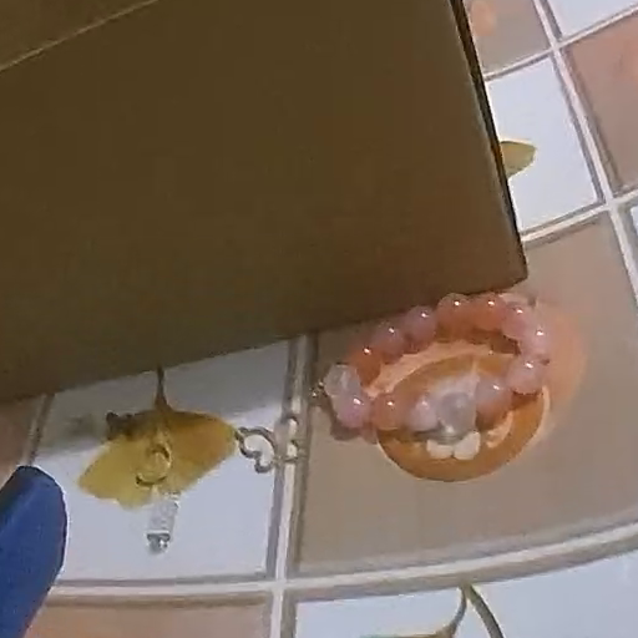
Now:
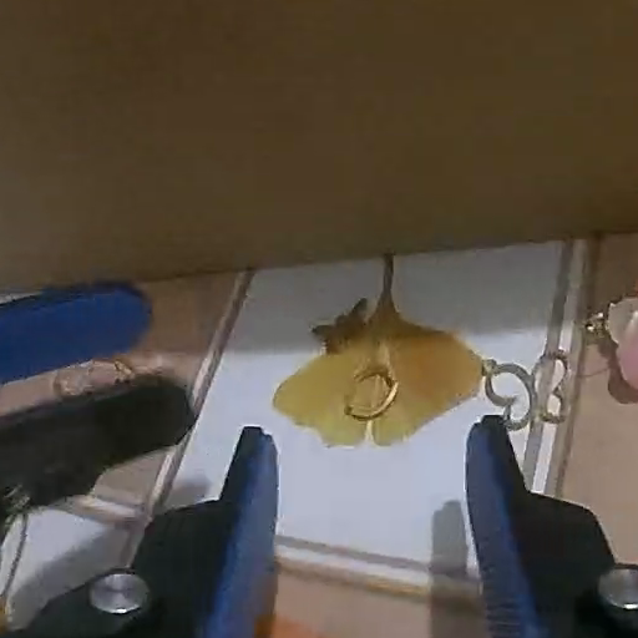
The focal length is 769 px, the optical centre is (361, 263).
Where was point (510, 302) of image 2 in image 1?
[254, 386]
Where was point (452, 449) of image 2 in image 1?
[218, 494]
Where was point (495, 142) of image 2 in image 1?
[227, 262]
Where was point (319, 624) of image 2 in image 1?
out of view
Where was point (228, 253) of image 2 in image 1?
[33, 376]
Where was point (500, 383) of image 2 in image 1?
[250, 442]
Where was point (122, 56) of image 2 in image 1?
out of view
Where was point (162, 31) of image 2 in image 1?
out of view
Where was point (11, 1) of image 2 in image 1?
out of view
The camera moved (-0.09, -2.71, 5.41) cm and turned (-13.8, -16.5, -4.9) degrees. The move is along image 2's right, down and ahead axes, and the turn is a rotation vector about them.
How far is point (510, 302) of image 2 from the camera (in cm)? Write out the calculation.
Match in image 1: (254, 386)
Lens distortion: small
Without the rotation = (254, 386) rotated by (13.8, 16.5, 4.9) degrees = (476, 199)
Shift in y = 199 - 302 = -103 px
Pixels from centre = 199 - 263 = -64 px
Depth = (focal length * move down - pixels from centre * move ahead) / shift = (769 * (-2.71) - (-64) * 5.41) / (-103) = (-2083.99 - (-346.24)) / (-103) = -1737.75 / (-103) = 16.9 cm
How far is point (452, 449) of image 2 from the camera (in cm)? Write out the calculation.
Match in image 1: (218, 494)
Lens distortion: too large to triangulate
Depth by eye ≈ 15.6 cm
